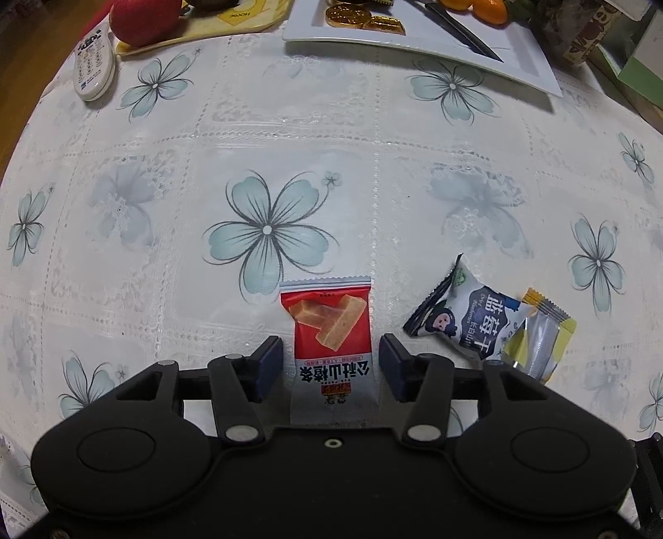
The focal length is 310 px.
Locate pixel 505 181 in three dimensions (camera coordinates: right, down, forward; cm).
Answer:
(12.1, -6.3, 18.9)

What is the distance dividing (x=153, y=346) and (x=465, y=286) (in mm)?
185

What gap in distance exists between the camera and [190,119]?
192 mm

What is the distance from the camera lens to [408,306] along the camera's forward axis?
0.171 metres

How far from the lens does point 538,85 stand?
18.7 centimetres

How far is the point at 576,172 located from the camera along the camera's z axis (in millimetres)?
195

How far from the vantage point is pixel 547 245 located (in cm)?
18.1

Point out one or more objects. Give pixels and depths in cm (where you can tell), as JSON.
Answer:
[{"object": "white rectangular plate", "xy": [526, 62], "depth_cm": 20.4}, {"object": "remote control", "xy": [93, 64]}, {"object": "red apple", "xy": [145, 20]}]

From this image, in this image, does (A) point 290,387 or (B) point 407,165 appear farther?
(B) point 407,165

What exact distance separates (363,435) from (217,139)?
0.656ft

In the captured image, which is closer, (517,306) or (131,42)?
(517,306)

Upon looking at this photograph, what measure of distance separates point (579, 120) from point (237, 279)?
33.9cm

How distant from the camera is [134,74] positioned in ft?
0.668

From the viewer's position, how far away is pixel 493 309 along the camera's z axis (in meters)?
0.144

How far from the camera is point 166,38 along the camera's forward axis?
8.18 inches

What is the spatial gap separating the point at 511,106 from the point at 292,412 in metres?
0.282

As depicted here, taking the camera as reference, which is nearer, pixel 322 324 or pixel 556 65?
pixel 322 324

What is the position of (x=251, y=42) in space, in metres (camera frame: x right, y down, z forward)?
(-0.073, -0.198, 0.207)
